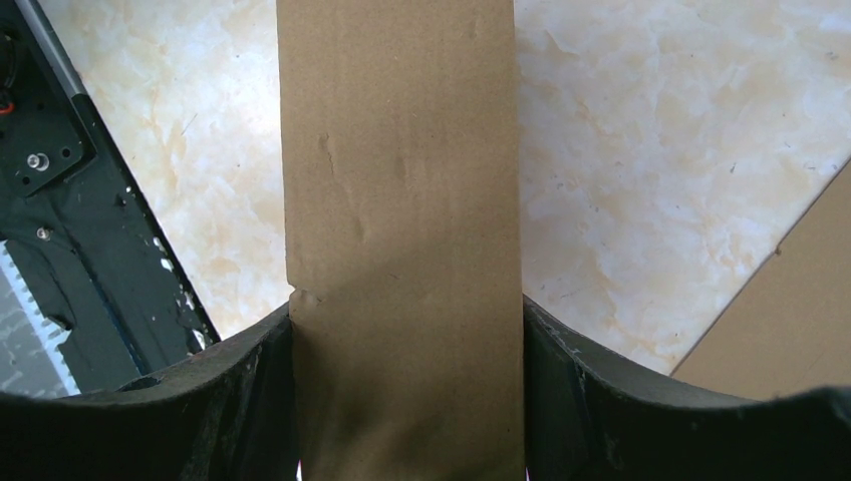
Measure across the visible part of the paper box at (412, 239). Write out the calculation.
Physical span: about 5.9 cm
Edges: (286, 243), (519, 237)
Apparent span = sqrt((519 - 286)^2 + (243 - 237)^2) = 233 px
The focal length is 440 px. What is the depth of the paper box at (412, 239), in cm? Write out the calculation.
Depth = focal length * physical span / apparent span = 440 * 5.9 / 233 = 11.1 cm
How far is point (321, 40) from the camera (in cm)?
10.7
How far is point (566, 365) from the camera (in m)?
0.09
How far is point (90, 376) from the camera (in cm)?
32.8
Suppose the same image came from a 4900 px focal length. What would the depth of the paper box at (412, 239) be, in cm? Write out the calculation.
Depth = focal length * physical span / apparent span = 4900 * 5.9 / 233 = 124.1 cm
